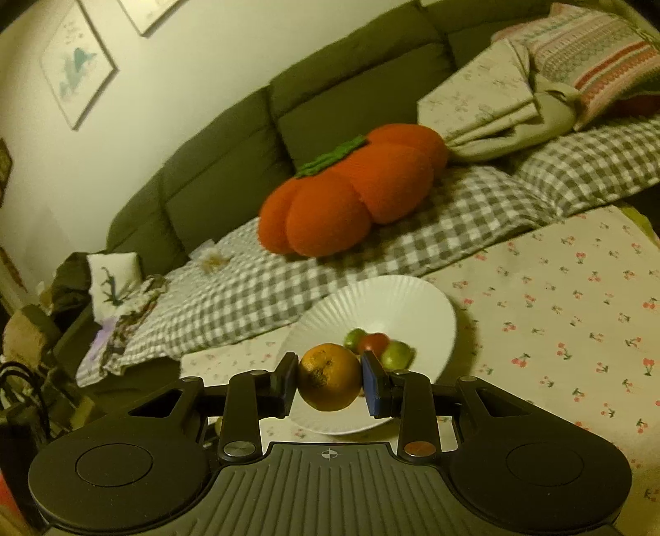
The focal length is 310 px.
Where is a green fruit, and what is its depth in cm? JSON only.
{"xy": [397, 356], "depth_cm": 28.8}
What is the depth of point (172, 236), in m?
1.157
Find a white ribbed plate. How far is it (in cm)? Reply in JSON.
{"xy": [404, 308], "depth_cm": 34.9}
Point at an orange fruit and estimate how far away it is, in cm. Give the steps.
Location: (328, 369)
Endpoints: (329, 343), (329, 411)
Apparent size = 411 - 343 = 68 px
Physical size ≈ 2.9 cm
Distance = focal length × physical size / apparent size = 310 × 2.9 / 68 = 13.2 cm
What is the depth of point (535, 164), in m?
0.405
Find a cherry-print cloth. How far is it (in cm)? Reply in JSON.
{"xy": [557, 308], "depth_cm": 25.0}
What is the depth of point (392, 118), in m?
0.750
